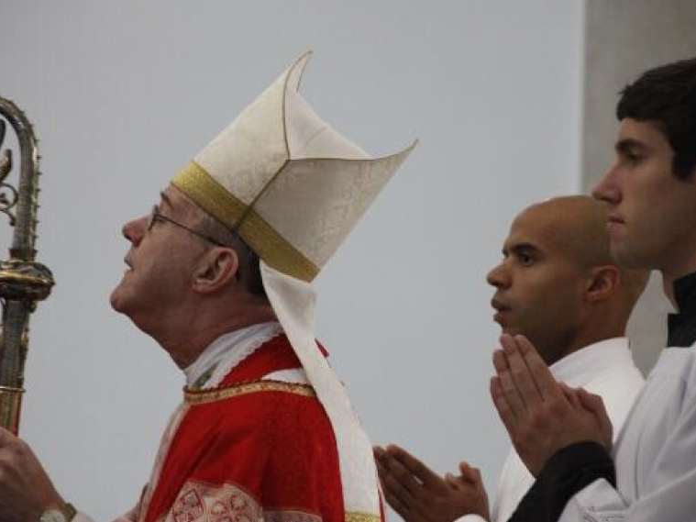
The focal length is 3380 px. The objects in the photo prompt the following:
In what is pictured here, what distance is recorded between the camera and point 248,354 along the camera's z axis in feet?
23.0

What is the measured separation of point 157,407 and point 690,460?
341 inches

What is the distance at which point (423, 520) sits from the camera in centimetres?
778

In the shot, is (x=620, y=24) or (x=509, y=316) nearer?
(x=509, y=316)

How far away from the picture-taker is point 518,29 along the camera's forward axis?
14.2 meters

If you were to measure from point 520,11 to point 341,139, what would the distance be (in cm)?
681

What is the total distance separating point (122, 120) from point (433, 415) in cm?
190

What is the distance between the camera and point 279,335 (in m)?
7.14

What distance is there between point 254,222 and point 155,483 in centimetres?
77

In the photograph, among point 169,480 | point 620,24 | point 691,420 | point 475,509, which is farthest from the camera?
point 620,24

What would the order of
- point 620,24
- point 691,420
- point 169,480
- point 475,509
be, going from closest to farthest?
point 691,420
point 169,480
point 475,509
point 620,24

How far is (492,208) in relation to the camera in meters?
14.1

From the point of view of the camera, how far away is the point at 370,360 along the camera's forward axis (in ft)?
46.0

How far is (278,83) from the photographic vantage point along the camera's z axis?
25.0 ft

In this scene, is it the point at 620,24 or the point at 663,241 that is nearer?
the point at 663,241

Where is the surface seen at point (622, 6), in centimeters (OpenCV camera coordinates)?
(108, -100, 1327)

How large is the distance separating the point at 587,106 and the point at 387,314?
4.36ft

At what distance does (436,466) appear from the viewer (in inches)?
542

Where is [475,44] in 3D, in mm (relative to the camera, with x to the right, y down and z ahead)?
(541, -919, 14327)

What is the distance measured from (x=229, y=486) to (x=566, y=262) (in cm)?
266

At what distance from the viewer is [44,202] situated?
14408 mm

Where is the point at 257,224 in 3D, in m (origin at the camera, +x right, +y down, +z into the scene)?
(-0.20, -0.08, 7.33)

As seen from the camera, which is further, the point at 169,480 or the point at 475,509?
the point at 475,509
